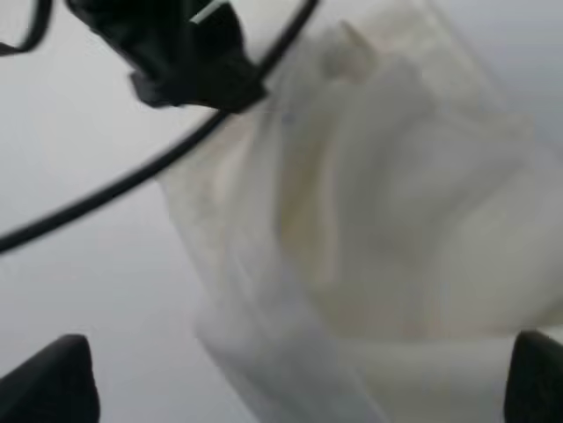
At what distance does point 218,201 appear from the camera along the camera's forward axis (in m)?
0.327

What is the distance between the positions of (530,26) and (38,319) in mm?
342

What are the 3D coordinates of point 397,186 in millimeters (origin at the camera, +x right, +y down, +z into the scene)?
(60, -14, 285)

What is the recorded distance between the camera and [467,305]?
0.868ft

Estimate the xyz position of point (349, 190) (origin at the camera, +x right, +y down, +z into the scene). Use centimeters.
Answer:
(3.6, -1.2, 29.2)

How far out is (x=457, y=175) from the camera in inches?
10.77

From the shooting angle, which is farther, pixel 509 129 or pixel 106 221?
pixel 106 221

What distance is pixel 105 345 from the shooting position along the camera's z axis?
33.8 centimetres

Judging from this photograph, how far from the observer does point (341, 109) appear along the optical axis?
301mm

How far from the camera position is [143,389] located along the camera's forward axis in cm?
32.5

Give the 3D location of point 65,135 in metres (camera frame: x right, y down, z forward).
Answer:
(-0.148, -0.053, 0.369)

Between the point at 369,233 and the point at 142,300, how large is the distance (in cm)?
14.6

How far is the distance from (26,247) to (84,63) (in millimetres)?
132

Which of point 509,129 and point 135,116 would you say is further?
point 135,116

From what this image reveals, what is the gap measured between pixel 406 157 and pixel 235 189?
10.2cm

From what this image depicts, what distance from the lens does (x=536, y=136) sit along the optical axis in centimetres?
26.3

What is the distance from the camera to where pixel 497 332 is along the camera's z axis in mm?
258

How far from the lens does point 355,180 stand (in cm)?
29.3

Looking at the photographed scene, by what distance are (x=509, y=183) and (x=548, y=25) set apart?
8.1cm
